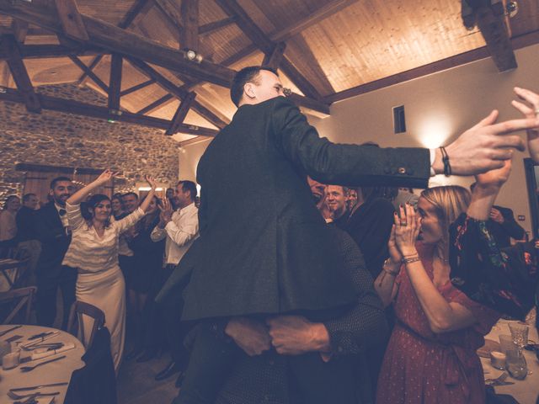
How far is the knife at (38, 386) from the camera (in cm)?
140.0
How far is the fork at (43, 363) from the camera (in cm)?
156.5
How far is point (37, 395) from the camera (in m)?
1.328
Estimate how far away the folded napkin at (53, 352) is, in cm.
169.2
